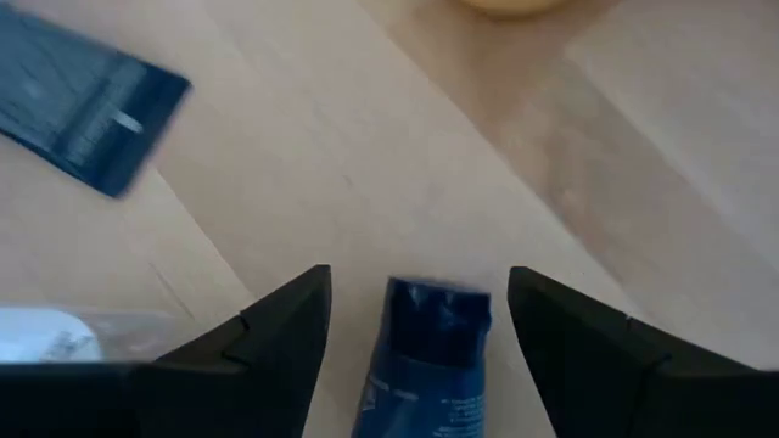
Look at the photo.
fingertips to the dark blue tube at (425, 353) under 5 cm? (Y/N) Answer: Y
